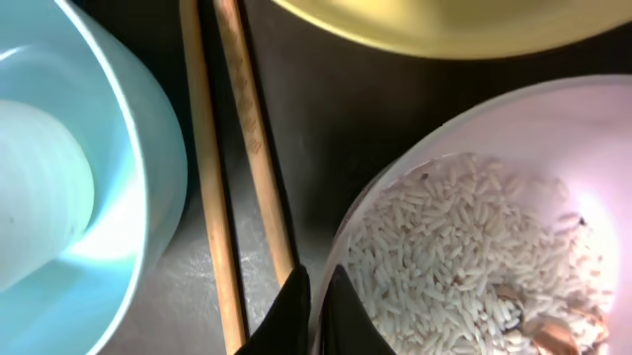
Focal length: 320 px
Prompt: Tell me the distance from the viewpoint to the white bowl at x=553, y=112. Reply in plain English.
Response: About 9.3 centimetres from the camera.

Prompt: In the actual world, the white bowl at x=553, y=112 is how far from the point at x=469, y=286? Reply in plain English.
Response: About 5.9 centimetres, straight-line.

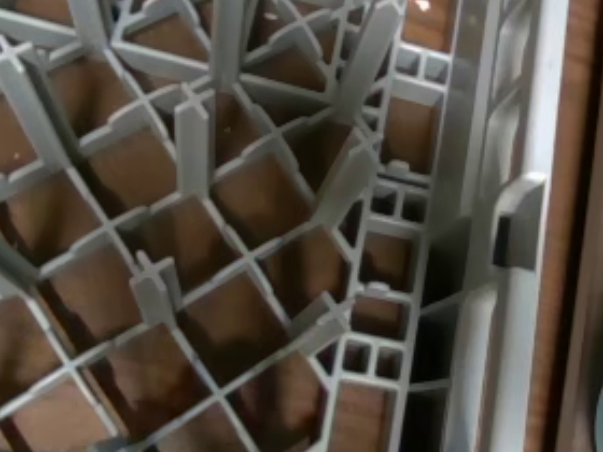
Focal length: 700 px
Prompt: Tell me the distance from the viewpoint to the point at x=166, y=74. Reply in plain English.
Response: About 31.0 centimetres from the camera.

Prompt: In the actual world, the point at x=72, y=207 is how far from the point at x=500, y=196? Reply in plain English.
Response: About 16.8 centimetres, straight-line.

